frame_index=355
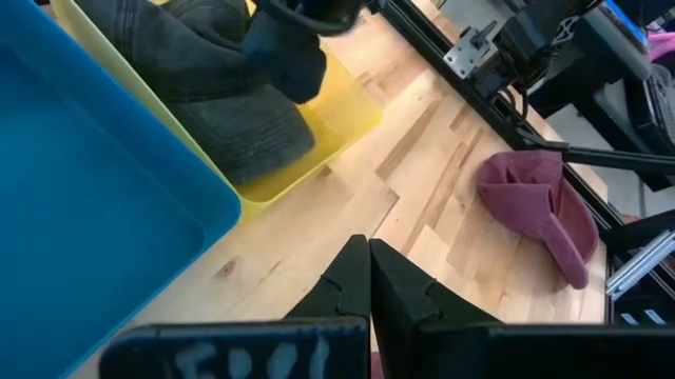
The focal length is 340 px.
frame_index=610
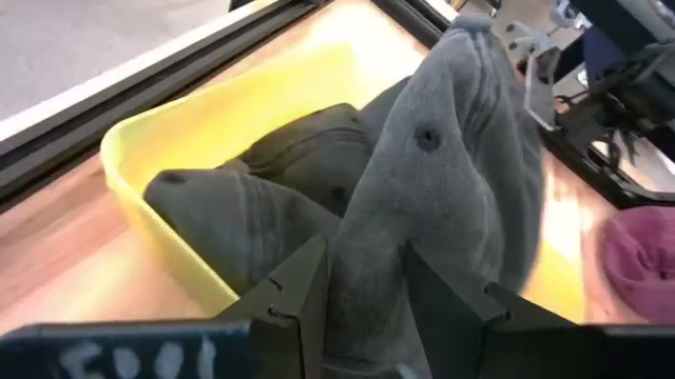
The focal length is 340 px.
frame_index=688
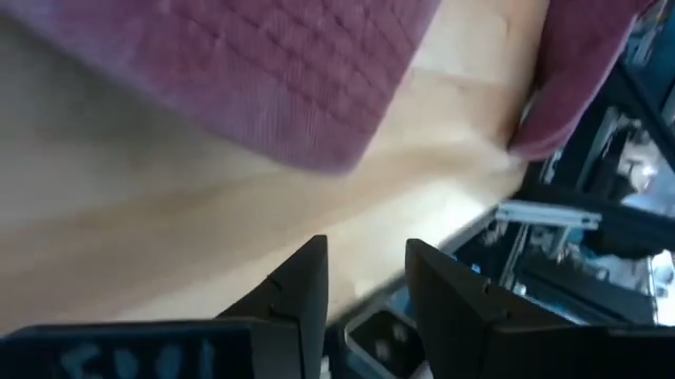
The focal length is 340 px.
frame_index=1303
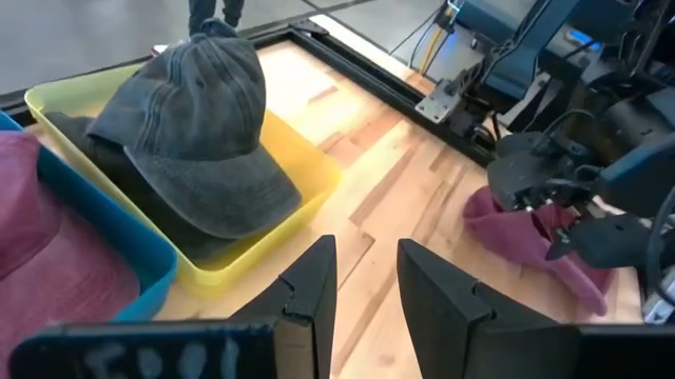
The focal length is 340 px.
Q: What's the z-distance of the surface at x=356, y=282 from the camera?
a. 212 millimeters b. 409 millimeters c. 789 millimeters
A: b. 409 millimeters
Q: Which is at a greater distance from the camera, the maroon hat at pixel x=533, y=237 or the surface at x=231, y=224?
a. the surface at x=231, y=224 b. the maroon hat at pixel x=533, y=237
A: b. the maroon hat at pixel x=533, y=237
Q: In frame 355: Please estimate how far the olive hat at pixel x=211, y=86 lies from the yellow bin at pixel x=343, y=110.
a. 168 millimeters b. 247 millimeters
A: a. 168 millimeters
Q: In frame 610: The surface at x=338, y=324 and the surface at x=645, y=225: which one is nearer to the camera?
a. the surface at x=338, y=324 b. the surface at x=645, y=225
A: a. the surface at x=338, y=324
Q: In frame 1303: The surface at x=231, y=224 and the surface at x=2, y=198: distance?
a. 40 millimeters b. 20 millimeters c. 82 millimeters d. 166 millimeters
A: d. 166 millimeters
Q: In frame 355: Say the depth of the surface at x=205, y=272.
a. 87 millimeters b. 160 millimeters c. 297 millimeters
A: c. 297 millimeters
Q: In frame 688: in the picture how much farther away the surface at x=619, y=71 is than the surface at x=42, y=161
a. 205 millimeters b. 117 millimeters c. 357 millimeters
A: c. 357 millimeters
